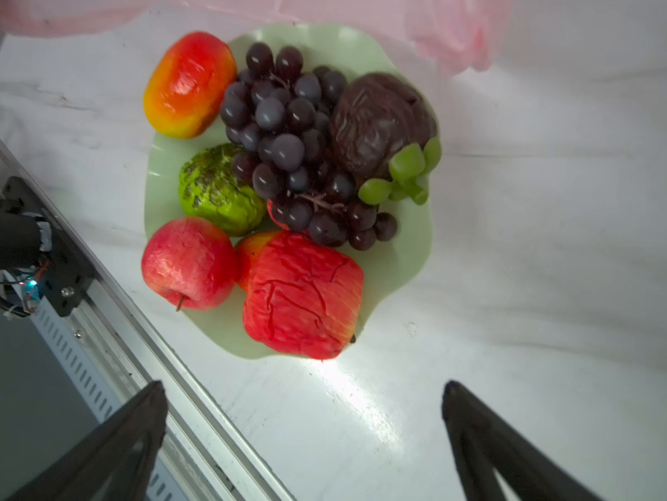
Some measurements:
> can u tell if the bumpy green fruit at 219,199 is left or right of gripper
left
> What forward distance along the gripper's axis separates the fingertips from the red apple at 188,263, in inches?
3.4in
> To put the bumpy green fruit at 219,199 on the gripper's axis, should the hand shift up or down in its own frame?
up
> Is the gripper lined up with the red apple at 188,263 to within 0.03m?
no
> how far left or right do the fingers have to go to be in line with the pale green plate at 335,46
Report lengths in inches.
1.1in right
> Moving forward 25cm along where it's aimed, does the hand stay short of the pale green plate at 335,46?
no
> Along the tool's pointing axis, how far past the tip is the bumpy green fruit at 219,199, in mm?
128mm
